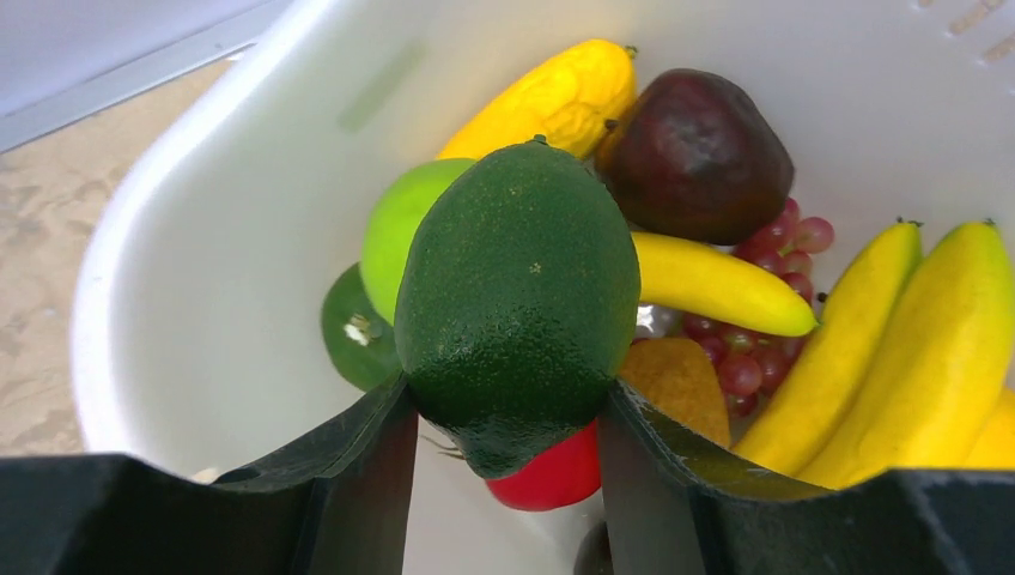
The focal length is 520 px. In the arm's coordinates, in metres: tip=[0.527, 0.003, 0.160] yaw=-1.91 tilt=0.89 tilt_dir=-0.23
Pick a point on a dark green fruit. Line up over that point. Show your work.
Dark green fruit: at (517, 300)
Spot straight below the gripper: (510, 386)
Offset right in the image ≈ 0.007 m
Offset up in the image ≈ 0.023 m
Image right, in the arm's axes = (cos(yaw), sin(yaw)) = (cos(-1.91), sin(-1.91)) = (-0.333, -0.943)
Image up, in the arm's axes = (-sin(yaw), cos(yaw)) = (0.943, -0.333)
Move = offset right × image right + offset up × image up = 0.007 × (-0.333, -0.943) + 0.023 × (0.943, -0.333) = (0.019, -0.014) m
New position = tip + move = (0.527, 0.003) + (0.019, -0.014) = (0.546, -0.011) m
Length of the move = √(0.019² + (-0.014)²) = 0.024 m
Lined up before the move (within 0.02 m)? 0.024 ≥ 0.02, so no
